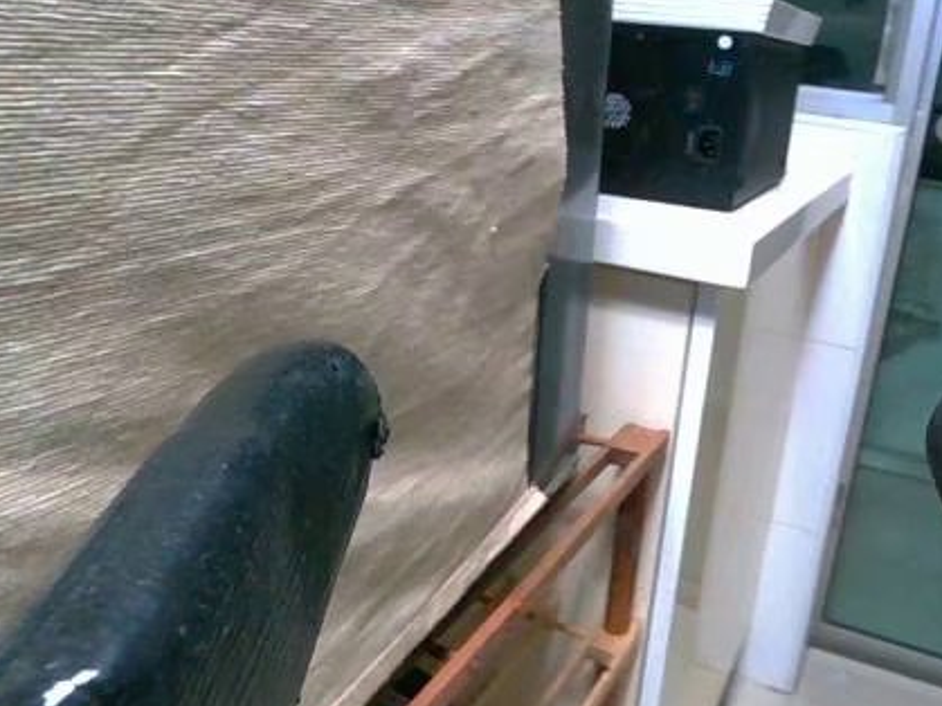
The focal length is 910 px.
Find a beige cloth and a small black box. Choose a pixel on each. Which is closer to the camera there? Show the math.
Beige cloth: pixel (216, 52), depth ~ 23.6 cm
Small black box: pixel (700, 100), depth ~ 69.2 cm
Comparison: 23.6 < 69.2
Closer to the camera: beige cloth
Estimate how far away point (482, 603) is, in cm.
48.1
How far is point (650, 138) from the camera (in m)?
0.711
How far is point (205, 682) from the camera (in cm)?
6.1
